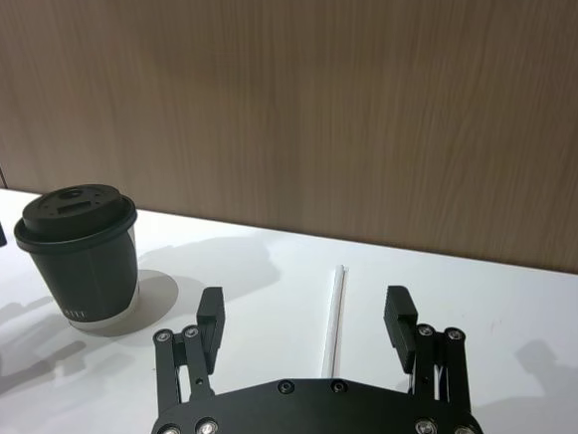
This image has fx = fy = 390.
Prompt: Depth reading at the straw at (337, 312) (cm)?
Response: 36.1

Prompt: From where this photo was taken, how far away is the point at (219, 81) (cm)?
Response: 42.8

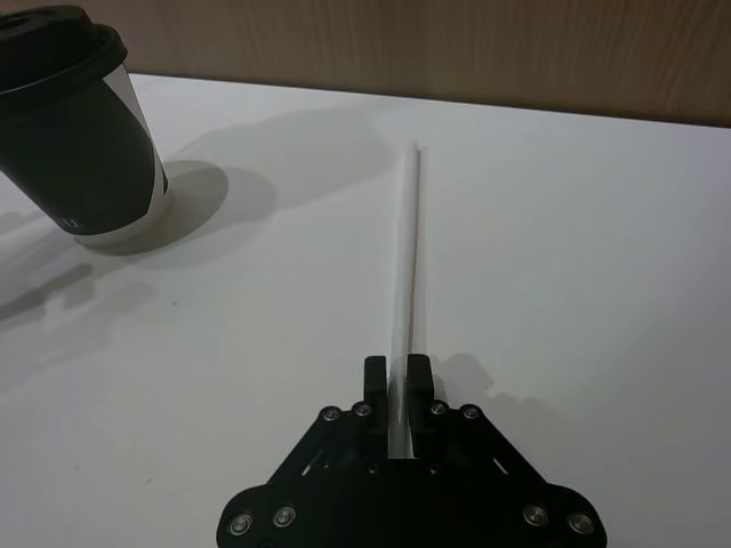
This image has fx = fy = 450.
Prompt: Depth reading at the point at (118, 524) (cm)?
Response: 14.8

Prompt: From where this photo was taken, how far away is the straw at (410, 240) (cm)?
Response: 22.5

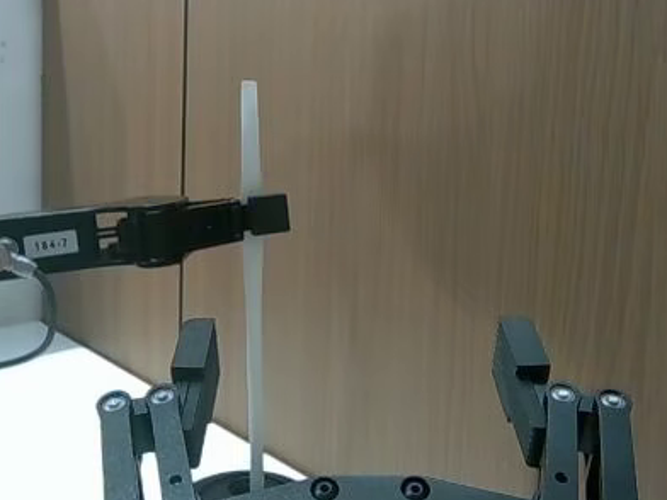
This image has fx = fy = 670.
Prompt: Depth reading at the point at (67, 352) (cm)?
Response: 86.2

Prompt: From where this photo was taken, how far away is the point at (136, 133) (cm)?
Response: 74.4

